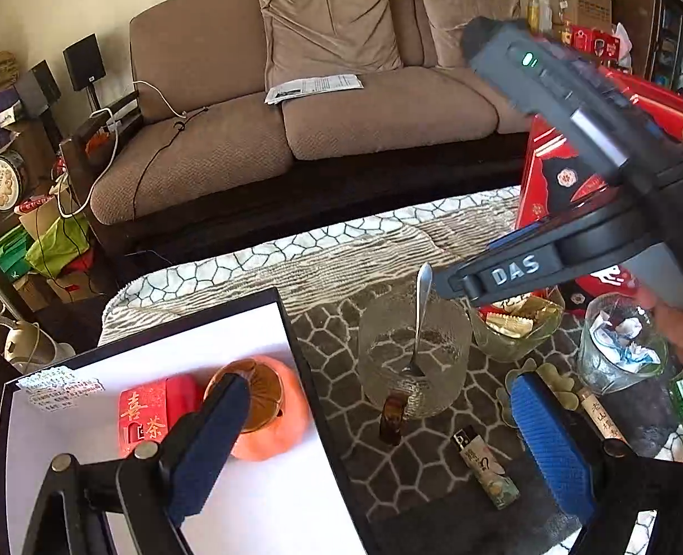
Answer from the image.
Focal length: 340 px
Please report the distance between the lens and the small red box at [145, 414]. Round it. 24cm
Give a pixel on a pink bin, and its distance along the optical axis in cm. No pink bin in view
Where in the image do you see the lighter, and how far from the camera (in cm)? [486, 467], 23cm
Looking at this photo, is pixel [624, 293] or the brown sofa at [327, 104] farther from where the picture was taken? The brown sofa at [327, 104]
